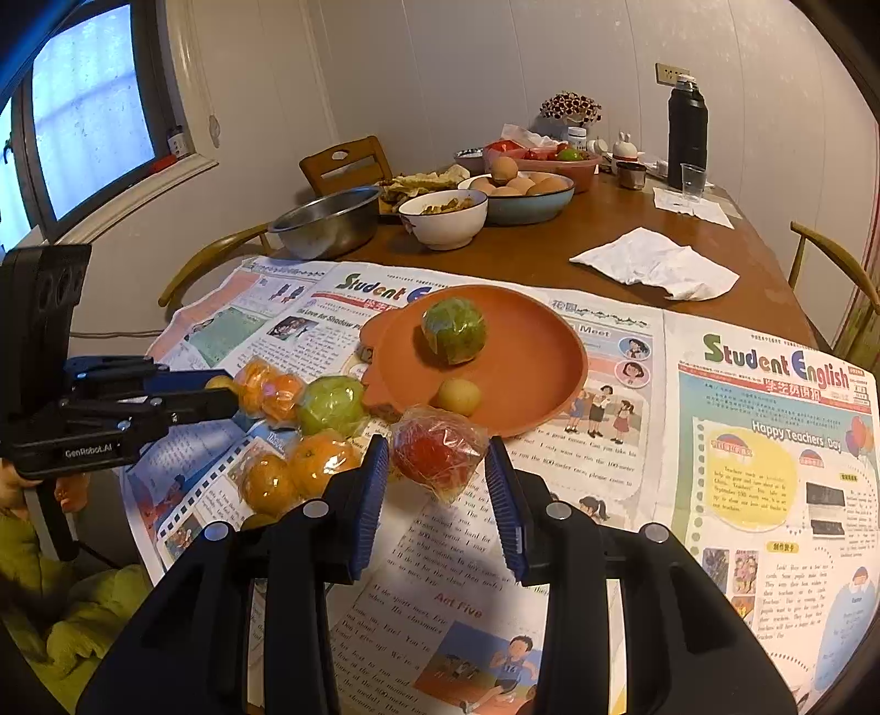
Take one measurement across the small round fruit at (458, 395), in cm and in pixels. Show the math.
Physical size ~ 2.5 cm
Endpoints: (439, 389), (479, 402)
Apparent size = sqrt((479 - 439)**2 + (402 - 389)**2) = 42 px
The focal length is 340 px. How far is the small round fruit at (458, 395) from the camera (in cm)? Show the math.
Distance from the camera = focal length * physical size / apparent size = 340 * 2.5 / 42 = 20.2 cm
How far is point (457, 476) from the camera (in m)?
0.115
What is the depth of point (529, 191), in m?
0.432
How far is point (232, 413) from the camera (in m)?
0.165
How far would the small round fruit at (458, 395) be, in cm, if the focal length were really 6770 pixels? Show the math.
Distance from the camera = focal length * physical size / apparent size = 6770 * 2.5 / 42 = 403.0 cm
